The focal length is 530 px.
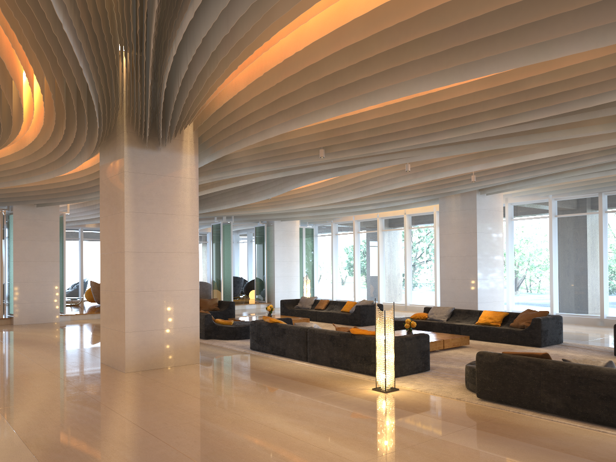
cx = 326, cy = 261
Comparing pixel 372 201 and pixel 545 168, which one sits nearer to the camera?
pixel 545 168

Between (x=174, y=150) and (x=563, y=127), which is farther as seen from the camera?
(x=174, y=150)

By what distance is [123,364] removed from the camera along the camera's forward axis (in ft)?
27.3

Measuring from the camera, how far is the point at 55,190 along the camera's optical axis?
14272mm

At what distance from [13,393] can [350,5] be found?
6267mm

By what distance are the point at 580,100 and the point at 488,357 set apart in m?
3.31

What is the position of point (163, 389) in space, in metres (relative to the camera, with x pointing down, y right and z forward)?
(1.70, -2.17, 7.10)

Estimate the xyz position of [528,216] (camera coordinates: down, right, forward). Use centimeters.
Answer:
(-135, 601, 1586)

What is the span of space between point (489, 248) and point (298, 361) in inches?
299

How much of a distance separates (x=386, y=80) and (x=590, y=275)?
36.2 feet

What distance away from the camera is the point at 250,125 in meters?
7.96

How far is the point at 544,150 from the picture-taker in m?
9.28

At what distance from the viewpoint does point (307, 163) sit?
9843 millimetres

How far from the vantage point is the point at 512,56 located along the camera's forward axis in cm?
515

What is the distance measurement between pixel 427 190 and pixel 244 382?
8.33 metres

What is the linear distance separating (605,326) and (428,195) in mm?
5707

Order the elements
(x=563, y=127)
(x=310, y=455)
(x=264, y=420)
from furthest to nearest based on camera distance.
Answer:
(x=563, y=127) → (x=264, y=420) → (x=310, y=455)

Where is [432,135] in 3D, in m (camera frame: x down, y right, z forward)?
(-1.91, 1.60, 8.08)

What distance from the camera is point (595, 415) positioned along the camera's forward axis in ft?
17.3

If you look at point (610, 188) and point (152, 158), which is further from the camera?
point (610, 188)

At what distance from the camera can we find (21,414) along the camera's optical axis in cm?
593

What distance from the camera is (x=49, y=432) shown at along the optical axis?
5278 millimetres

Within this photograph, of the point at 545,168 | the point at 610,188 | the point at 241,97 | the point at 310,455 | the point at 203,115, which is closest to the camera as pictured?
the point at 310,455
